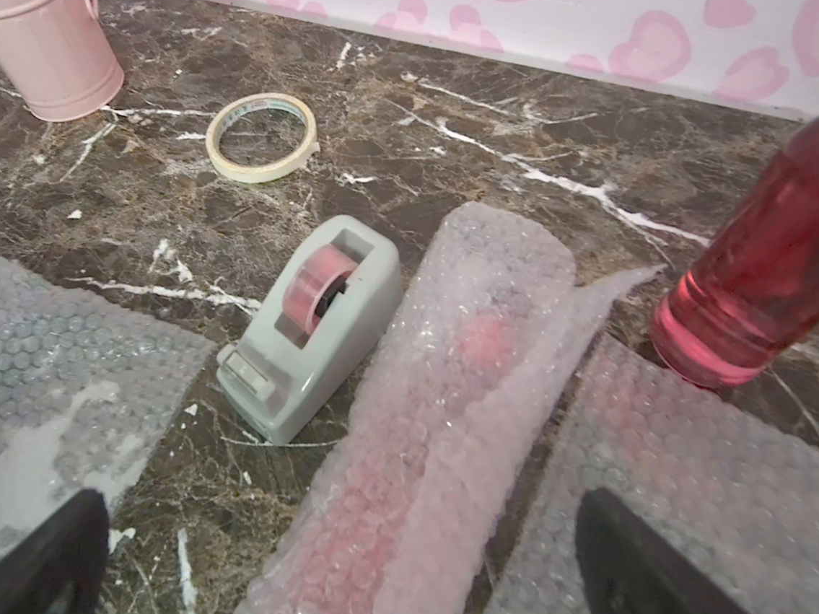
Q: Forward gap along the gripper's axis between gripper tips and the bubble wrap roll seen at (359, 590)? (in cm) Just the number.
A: 3.9
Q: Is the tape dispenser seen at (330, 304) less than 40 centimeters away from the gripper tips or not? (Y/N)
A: Y.
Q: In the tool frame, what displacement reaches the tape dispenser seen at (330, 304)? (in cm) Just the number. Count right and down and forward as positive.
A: -0.6, 5.9, 15.7
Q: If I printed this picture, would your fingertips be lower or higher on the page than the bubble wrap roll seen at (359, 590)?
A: Higher.
